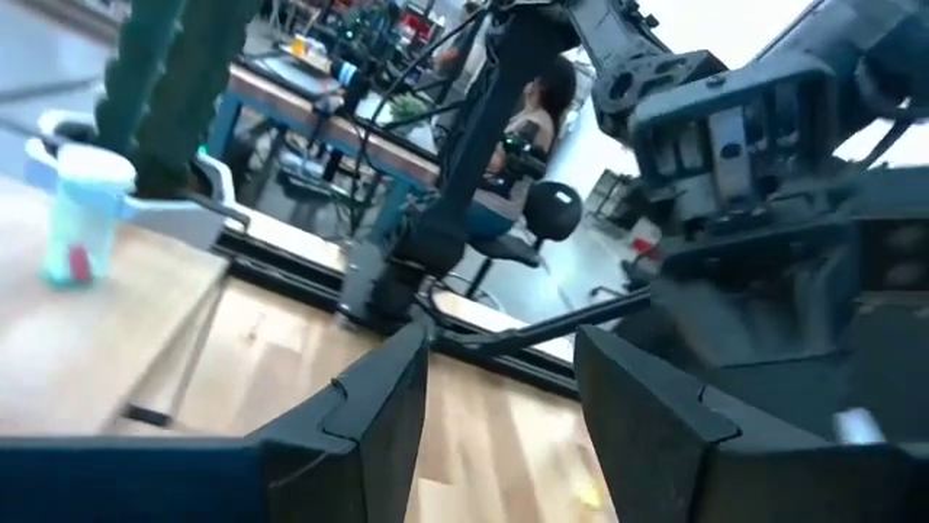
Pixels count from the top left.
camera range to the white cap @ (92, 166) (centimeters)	20.1
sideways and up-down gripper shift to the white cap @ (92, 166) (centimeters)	17.3 to the left, 2.7 up
